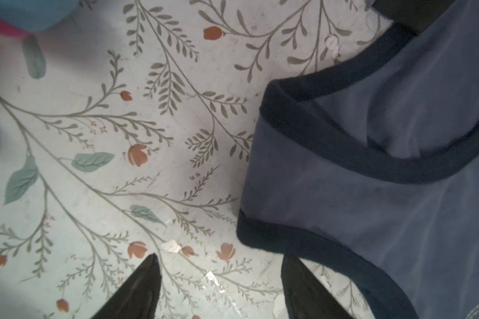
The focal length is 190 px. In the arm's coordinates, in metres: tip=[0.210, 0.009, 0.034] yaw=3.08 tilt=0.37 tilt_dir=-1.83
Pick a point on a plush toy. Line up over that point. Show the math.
Plush toy: at (8, 11)
Going straight down, the gripper lands at: (219, 234)
Gap right in the picture ≈ -0.077 m
Gap up in the picture ≈ 0.101 m
Picture right, in the arm's axes = (cos(yaw), sin(yaw)) = (cos(3.08), sin(3.08)) = (-0.998, 0.062)
Picture up, in the arm's axes = (-sin(yaw), cos(yaw)) = (-0.062, -0.998)
Move = gap right * picture right + gap up * picture up = -0.077 * (-0.998, 0.062) + 0.101 * (-0.062, -0.998) = (0.071, -0.106) m
New position = tip + move = (0.210, 0.009) + (0.071, -0.106) = (0.281, -0.097) m
Length of the move = sqrt(0.071^2 + (-0.106)^2) = 0.128 m
Lined up already (within 0.02 m)? 0.128 >= 0.02, so no
